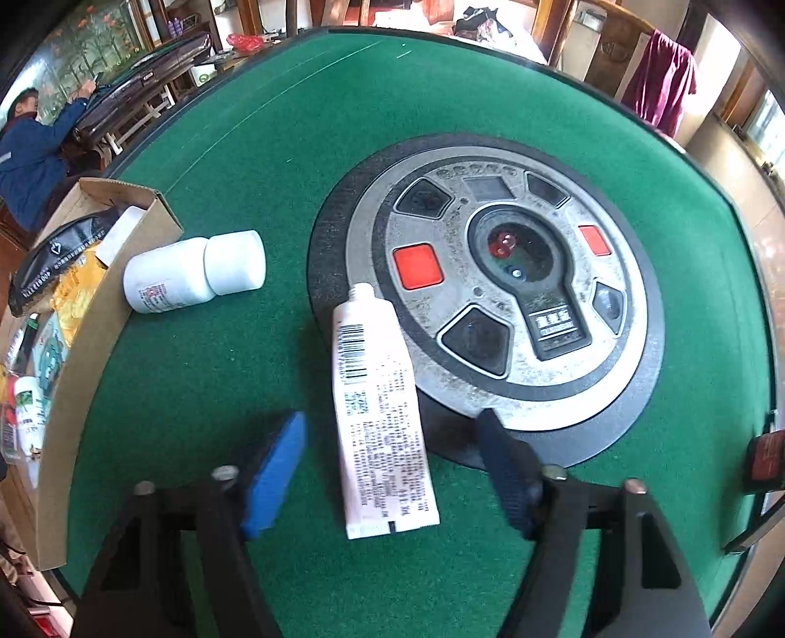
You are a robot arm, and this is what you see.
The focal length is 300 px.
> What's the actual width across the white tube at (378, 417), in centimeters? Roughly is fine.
3 cm
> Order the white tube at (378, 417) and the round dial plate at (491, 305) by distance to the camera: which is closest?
The white tube
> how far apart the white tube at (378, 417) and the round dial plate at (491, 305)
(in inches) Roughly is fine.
3 in
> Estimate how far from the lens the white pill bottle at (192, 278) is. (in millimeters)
121 mm
